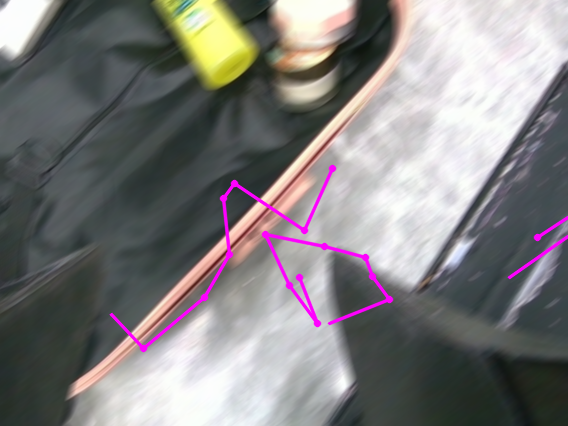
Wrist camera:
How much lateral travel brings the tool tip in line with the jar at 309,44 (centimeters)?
right: 6.8 cm

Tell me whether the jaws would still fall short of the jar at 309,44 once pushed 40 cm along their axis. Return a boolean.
false

